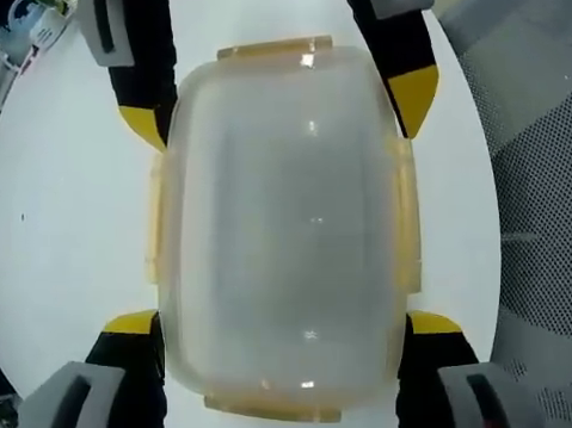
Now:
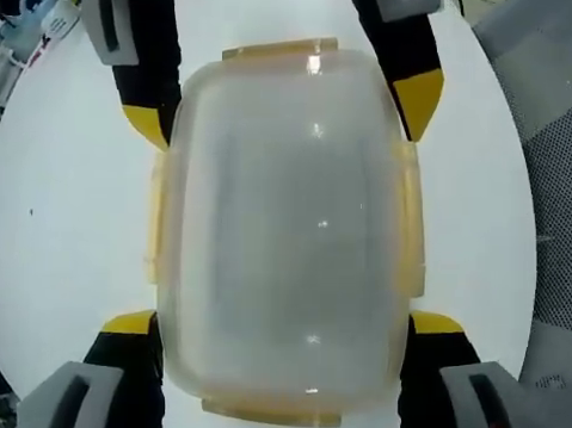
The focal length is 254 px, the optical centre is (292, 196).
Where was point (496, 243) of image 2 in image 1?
[443, 254]
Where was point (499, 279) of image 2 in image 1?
[447, 293]
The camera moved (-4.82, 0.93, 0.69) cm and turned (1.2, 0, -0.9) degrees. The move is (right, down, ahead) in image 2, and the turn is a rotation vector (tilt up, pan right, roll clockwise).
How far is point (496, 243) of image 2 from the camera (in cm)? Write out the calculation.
In image 1: (443, 254)
Lens distortion: too large to triangulate
Estimated depth ≈ 14.0 cm
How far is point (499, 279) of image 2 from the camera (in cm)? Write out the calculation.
In image 1: (447, 293)
Lens distortion: too large to triangulate
Estimated depth ≈ 13.3 cm
